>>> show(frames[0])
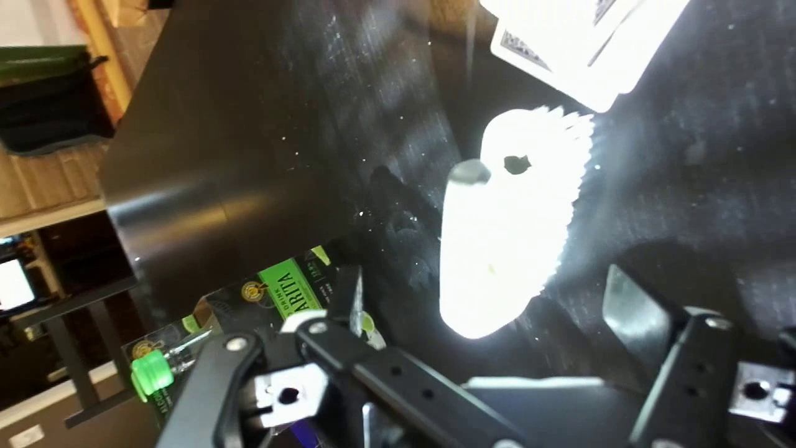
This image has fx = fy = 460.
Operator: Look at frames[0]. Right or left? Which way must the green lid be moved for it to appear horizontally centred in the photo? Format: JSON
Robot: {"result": "right"}
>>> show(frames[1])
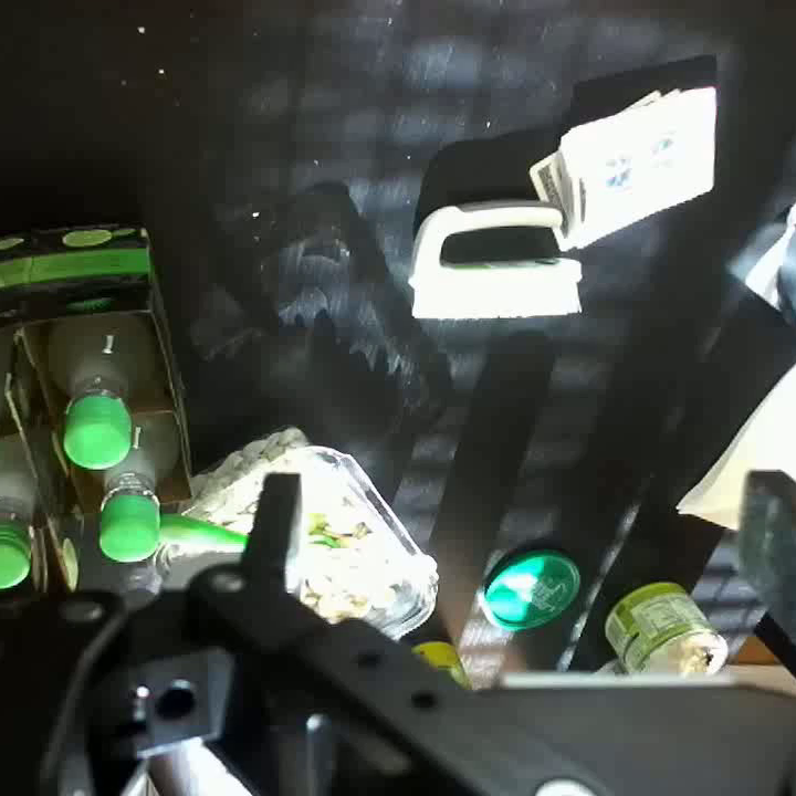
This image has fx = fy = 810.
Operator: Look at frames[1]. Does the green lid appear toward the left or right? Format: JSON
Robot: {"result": "right"}
